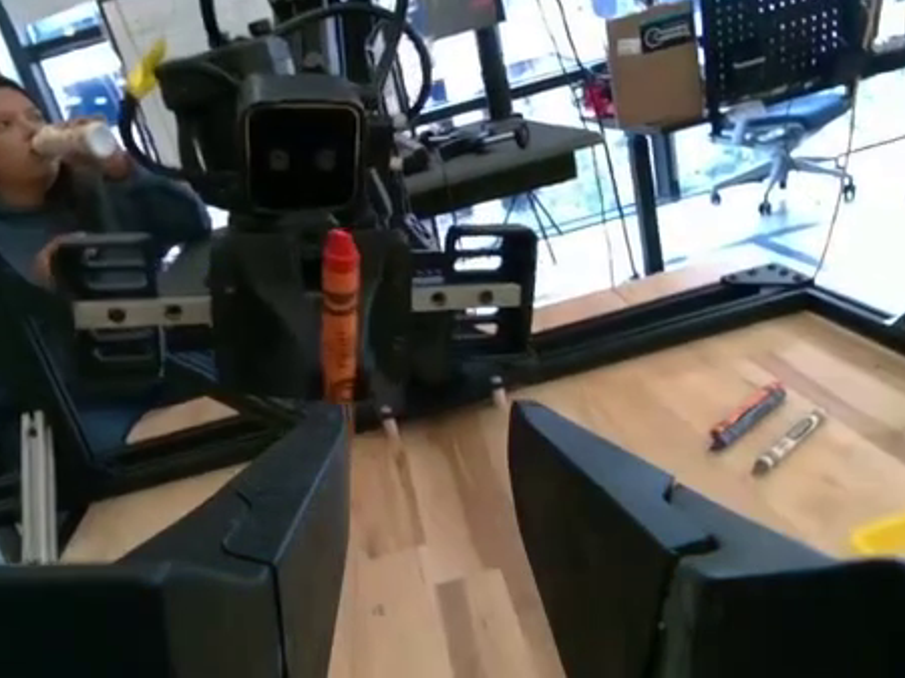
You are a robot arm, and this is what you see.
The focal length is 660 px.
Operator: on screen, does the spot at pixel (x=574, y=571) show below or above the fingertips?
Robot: below
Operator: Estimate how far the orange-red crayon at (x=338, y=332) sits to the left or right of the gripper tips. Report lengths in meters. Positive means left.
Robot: 0.020
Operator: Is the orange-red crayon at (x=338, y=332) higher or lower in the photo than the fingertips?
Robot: higher
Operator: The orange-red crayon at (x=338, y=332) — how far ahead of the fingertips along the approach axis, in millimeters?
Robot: 60
